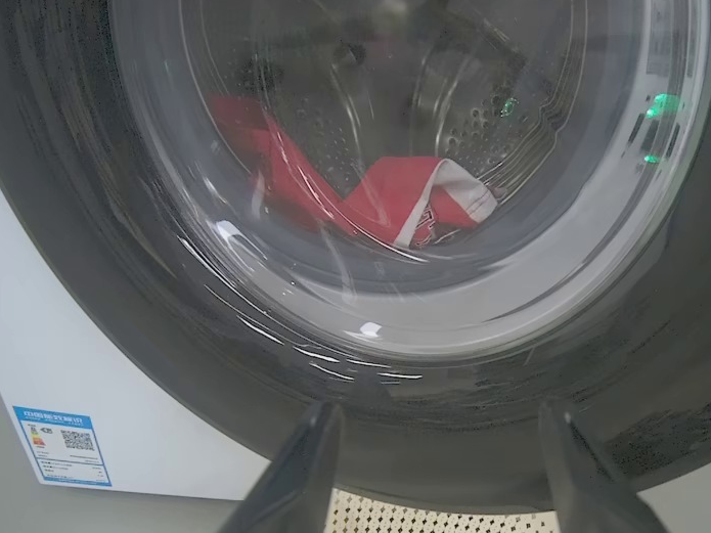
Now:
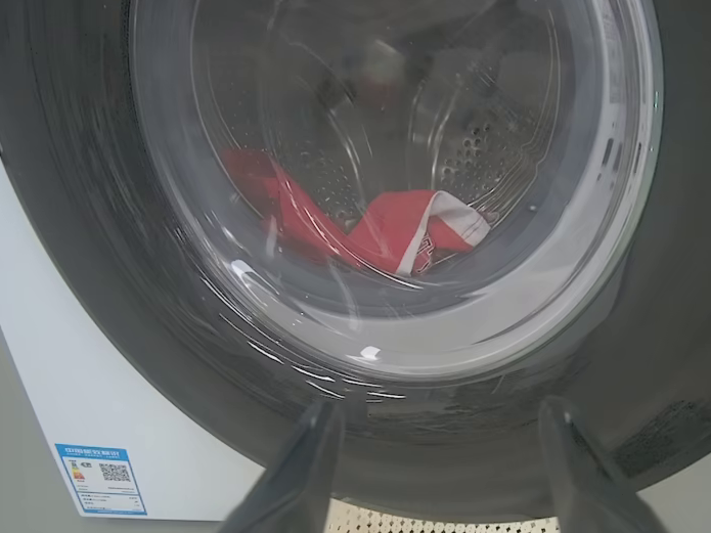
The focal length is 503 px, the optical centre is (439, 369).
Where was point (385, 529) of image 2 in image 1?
[364, 515]
